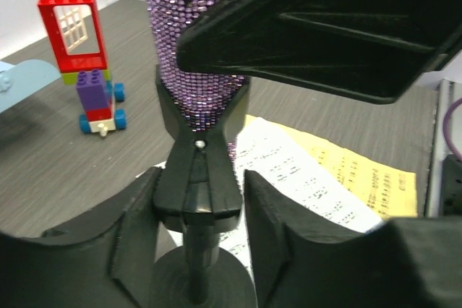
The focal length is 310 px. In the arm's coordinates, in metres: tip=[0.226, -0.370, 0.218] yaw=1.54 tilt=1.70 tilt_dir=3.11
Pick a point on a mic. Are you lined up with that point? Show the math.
Mic: at (200, 93)
Going straight down, the gripper lands at: (202, 176)
Offset right in the image ~ -0.001 m
Offset up in the image ~ 0.012 m
Image right, in the arm's axes = (cos(yaw), sin(yaw)) = (cos(1.54), sin(1.54)) = (0.031, 1.000)
Image up, in the arm's axes = (-sin(yaw), cos(yaw)) = (-1.000, 0.031)
Move = offset right * image right + offset up * image up = -0.001 * (0.031, 1.000) + 0.012 * (-1.000, 0.031) = (-0.012, -0.001) m
Goal = tip + move = (0.226, -0.370) + (-0.012, -0.001) = (0.214, -0.371) m
Length of the move = sqrt((-0.012)**2 + (-0.001)**2) = 0.012 m
Lined up (within 0.02 m)? 0.012 < 0.02, so yes
